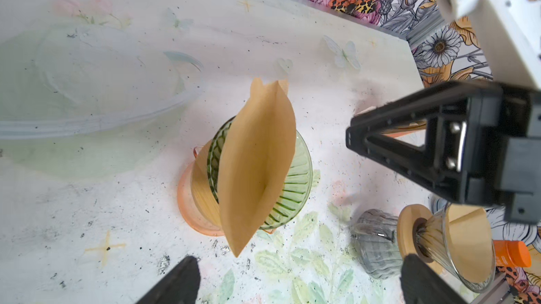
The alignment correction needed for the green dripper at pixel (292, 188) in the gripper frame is 7 millimetres to the left and 46 millimetres down.
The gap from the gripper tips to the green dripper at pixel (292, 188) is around 118 millimetres.
